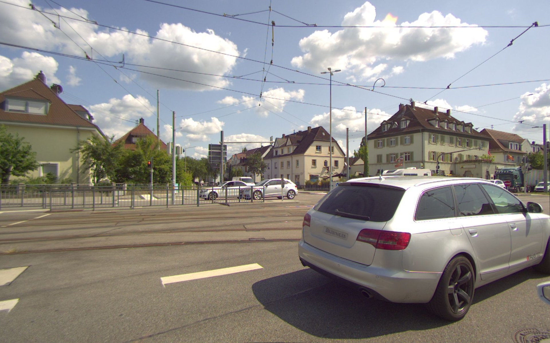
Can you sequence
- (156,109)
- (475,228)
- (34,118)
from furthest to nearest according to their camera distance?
1. (156,109)
2. (34,118)
3. (475,228)

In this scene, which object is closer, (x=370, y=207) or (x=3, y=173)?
(x=370, y=207)

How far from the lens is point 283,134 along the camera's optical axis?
7501cm

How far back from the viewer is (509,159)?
215 feet

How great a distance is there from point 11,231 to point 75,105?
95.0 ft

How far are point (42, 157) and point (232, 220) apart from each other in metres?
25.7

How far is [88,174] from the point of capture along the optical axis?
2685 cm

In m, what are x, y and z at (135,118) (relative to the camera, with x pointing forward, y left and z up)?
(55.69, 27.91, 10.47)

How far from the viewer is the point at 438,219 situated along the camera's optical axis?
293cm

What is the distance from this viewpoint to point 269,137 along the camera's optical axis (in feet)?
104

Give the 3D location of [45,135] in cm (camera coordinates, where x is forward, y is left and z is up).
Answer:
(2536, 2083, 333)

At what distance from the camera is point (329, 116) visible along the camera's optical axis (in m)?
33.7

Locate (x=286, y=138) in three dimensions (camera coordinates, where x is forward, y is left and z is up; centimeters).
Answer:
(6576, -220, 795)

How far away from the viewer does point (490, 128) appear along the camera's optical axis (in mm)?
71310

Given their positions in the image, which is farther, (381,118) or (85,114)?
(381,118)

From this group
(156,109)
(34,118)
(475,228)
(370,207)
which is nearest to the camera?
(370,207)

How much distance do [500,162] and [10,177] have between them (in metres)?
71.6

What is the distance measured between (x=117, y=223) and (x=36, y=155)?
2393cm

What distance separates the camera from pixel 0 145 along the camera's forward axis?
20.3 metres

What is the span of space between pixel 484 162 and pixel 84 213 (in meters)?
59.6

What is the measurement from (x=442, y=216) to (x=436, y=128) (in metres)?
54.4

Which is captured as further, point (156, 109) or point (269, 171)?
point (269, 171)

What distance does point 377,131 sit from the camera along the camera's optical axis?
57.0 m
